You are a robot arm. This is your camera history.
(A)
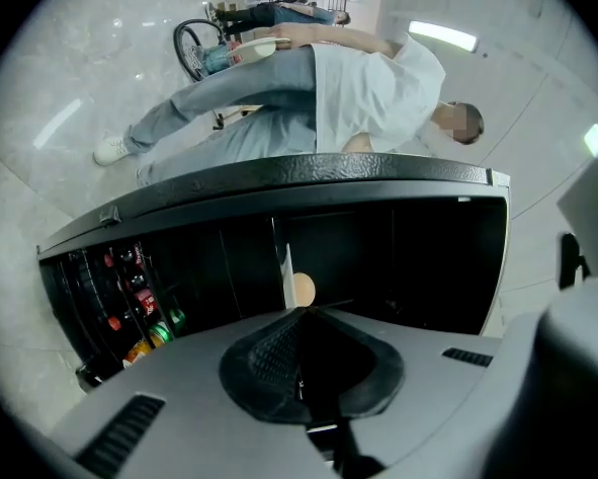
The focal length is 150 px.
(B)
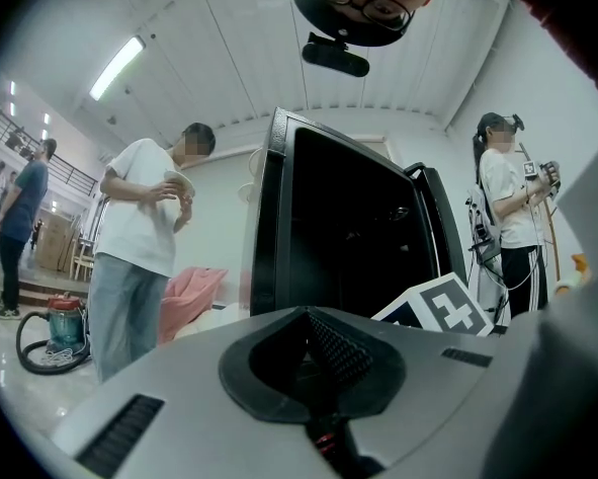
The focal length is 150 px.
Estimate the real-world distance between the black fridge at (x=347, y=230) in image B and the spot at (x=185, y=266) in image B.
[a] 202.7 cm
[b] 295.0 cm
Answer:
[a]
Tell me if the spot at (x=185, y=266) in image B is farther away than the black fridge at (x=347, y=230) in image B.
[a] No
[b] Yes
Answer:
[b]
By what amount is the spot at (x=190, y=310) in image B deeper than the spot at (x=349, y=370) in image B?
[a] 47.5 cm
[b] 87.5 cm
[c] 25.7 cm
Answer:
[b]
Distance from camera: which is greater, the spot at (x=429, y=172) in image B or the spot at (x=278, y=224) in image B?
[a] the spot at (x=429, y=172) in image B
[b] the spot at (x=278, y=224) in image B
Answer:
[a]
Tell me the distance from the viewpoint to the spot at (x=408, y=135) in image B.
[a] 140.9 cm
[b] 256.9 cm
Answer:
[a]
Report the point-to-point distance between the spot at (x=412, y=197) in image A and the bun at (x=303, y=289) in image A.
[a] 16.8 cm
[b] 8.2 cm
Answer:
[a]
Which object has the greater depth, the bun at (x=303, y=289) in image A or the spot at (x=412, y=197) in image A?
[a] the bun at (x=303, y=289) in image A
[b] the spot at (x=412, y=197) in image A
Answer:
[a]
